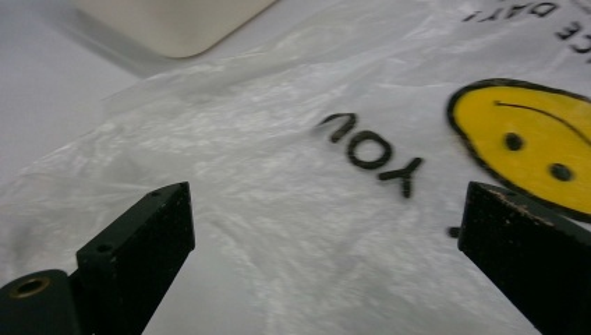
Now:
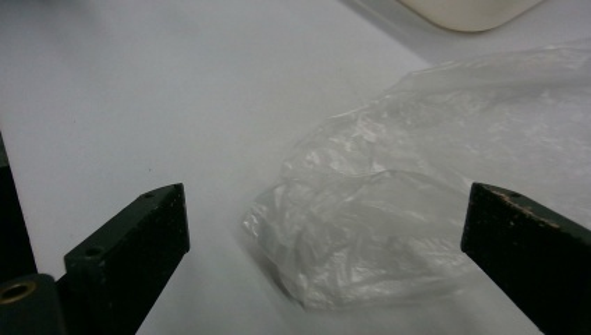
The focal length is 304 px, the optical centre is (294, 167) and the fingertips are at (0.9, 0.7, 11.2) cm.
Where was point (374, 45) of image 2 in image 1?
[116, 81]
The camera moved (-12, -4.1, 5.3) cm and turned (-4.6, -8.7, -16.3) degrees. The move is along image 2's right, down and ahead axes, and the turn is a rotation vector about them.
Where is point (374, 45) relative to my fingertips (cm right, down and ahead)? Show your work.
Same point in image 1: (116, 81)
Lens distortion: small
With the camera's turn undone = (116, 81) rotated by (4.6, 8.7, 16.3) degrees = (201, 22)
Shift in x = 201 - 374 = -173 px
Pixels from centre = 201 - 294 = -93 px
Depth = (focal length * move right - pixels from centre * move ahead) / shift = (304 * (-12) - (-93) * 5.3) / (-173) = (-3648 - (-492.9)) / (-173) = -3155.1 / (-173) = 18.2 cm
Right of the camera = (x - centre x) * depth / focal length = (374 - 294) * 18.2 / 304 = 4.8 cm
Down from the camera = (y - centre y) * depth / focal length = (45 - 167) * 18.2 / 304 = -7.3 cm
From the fingertips = (right, down, depth) - fingertips = (4.8, -7.3, 18.2) - (0.9, 0.7, 11.2) = (3.9, -8.0, 7.0) cm
Would the fingertips close on that exact spot? no
